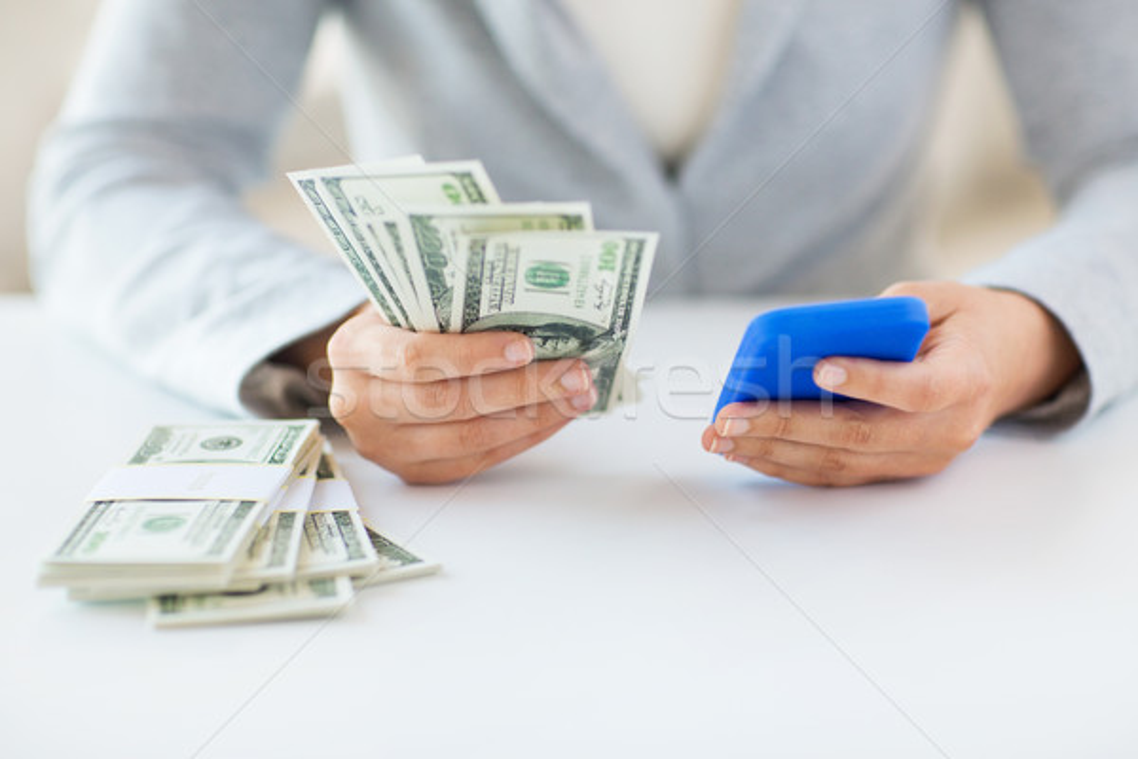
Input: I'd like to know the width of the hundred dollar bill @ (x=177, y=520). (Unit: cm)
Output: 6.1 cm.
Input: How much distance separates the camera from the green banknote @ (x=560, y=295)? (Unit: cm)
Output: 61.9 cm.
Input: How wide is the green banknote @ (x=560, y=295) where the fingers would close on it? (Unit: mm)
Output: 53 mm.
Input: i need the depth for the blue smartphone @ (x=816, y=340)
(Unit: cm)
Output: 60.4 cm.
